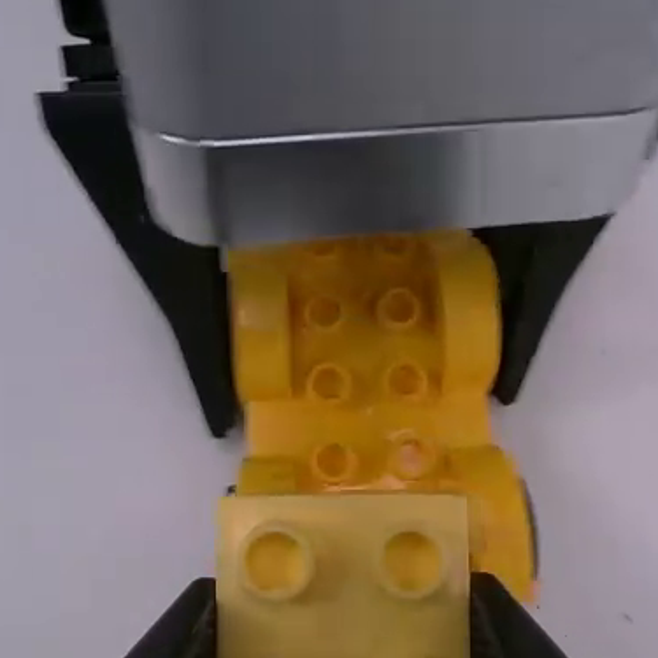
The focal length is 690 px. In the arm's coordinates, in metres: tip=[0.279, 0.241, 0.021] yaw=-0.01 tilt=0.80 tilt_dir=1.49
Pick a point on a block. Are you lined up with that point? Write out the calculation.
Block: pixel (344, 639)
Going straight down, the gripper lands at: (347, 616)
Offset right in the picture ≈ -0.001 m
Offset up in the picture ≈ -0.002 m
Picture right, in the arm's axes = (cos(yaw), sin(yaw)) = (cos(-0.01), sin(-0.01)) = (1.000, -0.010)
Picture up, in the arm's axes = (-sin(yaw), cos(yaw)) = (0.010, 1.000)
Move = offset right × picture right + offset up × picture up = -0.001 × (1.000, -0.010) + (-0.002) × (0.010, 1.000) = (-0.001, -0.002) m
Target = tip + move = (0.279, 0.241) + (-0.001, -0.002) = (0.278, 0.239) m
Length of the move = √((-0.001)² + (-0.002)²) = 0.002 m
Lined up (within 0.02 m)? 0.002 < 0.02, so yes
